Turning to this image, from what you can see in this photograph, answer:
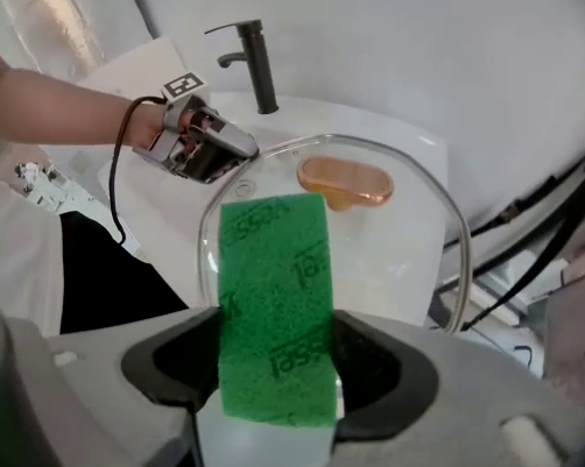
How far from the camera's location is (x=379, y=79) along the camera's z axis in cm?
22.2

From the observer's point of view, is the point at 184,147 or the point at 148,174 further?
the point at 148,174

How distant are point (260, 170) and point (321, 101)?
0.698 feet

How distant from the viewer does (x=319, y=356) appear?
98 mm

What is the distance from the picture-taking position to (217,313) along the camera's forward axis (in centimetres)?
9.7

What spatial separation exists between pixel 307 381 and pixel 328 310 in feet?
0.158

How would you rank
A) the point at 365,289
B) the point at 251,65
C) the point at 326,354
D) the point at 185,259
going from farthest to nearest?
the point at 251,65, the point at 185,259, the point at 365,289, the point at 326,354

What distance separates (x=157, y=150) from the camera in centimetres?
18.9

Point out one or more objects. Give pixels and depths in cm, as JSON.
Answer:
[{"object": "lid knob", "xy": [345, 179], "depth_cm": 12.4}]

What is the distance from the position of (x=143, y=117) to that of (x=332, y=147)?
11.43 inches

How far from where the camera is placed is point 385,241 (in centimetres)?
18.8

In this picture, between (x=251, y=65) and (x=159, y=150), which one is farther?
(x=251, y=65)

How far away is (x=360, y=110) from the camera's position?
0.914 ft

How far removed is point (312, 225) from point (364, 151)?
201 mm

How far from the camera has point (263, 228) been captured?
106 millimetres

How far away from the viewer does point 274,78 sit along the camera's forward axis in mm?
312

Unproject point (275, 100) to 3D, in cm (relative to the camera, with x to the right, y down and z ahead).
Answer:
(-3.0, -27.3, 30.4)

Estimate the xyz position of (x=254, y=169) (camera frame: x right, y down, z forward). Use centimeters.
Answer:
(-5.6, -9.7, 25.0)
